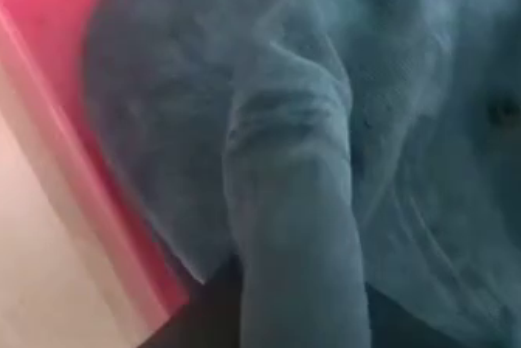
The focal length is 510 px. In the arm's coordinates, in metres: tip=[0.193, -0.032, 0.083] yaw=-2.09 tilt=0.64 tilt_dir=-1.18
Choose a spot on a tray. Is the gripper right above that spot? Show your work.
Tray: pixel (37, 0)
Going straight down, the gripper lands at: (155, 265)
Offset right in the image ≈ -0.050 m
Offset up in the image ≈ 0.099 m
Image right, in the arm's axes = (cos(yaw), sin(yaw)) = (cos(-2.09), sin(-2.09)) = (-0.496, -0.868)
Image up, in the arm's axes = (-sin(yaw), cos(yaw)) = (0.868, -0.496)
Move = offset right × image right + offset up × image up = -0.050 × (-0.496, -0.868) + 0.099 × (0.868, -0.496) = (0.111, -0.006) m
Target = tip + move = (0.193, -0.032) + (0.111, -0.006) = (0.304, -0.038) m
Distance to move = √(0.111² + (-0.006)²) = 0.111 m
Lined up (within 0.02 m)? 0.111 ≥ 0.02, so no
